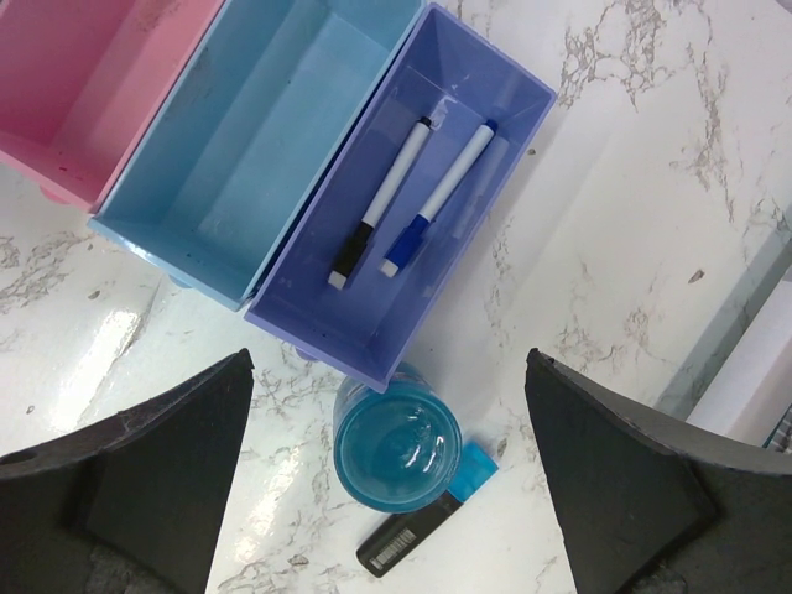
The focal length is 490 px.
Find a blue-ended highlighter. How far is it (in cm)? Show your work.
Pixel: (411, 238)
Edges: (386, 274), (493, 122)
Apparent size = √((493 - 386)² + (274 - 122)²) = 186 px
True size ≈ 11.3 cm
Distance from the camera = focal length · true size / apparent size = 490 · 11.3 / 186 = 29.8 cm
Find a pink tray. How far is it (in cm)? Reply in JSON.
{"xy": [89, 67], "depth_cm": 26.5}
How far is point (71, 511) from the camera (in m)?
0.066
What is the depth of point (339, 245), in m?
0.290
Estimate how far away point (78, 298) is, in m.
0.281
